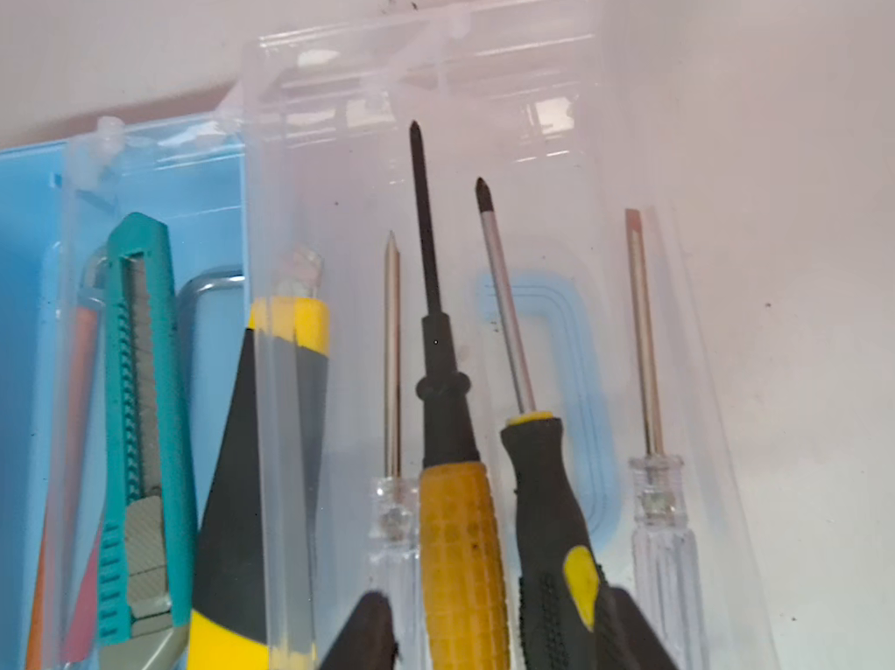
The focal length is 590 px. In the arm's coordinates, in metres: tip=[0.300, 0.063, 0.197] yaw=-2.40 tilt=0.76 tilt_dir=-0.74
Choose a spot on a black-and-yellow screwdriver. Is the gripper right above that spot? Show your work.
Black-and-yellow screwdriver: pixel (560, 579)
Going straight down, the gripper lands at: (497, 565)
Offset right in the image: about 0.016 m
Offset up in the image: about -0.001 m
Image right, in the arm's axes = (cos(yaw), sin(yaw)) = (cos(-2.40), sin(-2.40)) = (-0.737, -0.675)
Image up, in the arm's axes = (-sin(yaw), cos(yaw)) = (0.675, -0.737)
Move = offset right * image right + offset up * image up = 0.016 * (-0.737, -0.675) + (-0.001) * (0.675, -0.737) = (-0.012, -0.010) m
New position = tip + move = (0.300, 0.063) + (-0.012, -0.010) = (0.288, 0.053) m
Distance to move = sqrt((-0.012)^2 + (-0.010)^2) = 0.016 m
Lined up (within 0.02 m)? 0.016 < 0.02, so yes
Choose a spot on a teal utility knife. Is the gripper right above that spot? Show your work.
Teal utility knife: pixel (146, 557)
Going straight down, the gripper lands at: (497, 565)
Offset right in the image: about -0.117 m
Offset up in the image: about -0.002 m
Image right, in the arm's axes = (cos(yaw), sin(yaw)) = (cos(-2.40), sin(-2.40)) = (-0.737, -0.675)
Image up, in the arm's axes = (-sin(yaw), cos(yaw)) = (0.675, -0.737)
Move = offset right * image right + offset up * image up = -0.117 * (-0.737, -0.675) + (-0.002) * (0.675, -0.737) = (0.085, 0.080) m
New position = tip + move = (0.300, 0.063) + (0.085, 0.080) = (0.385, 0.143) m
Distance to move = sqrt(0.085^2 + 0.080^2) = 0.117 m
Lined up (within 0.02 m)? 0.117 >= 0.02, so no
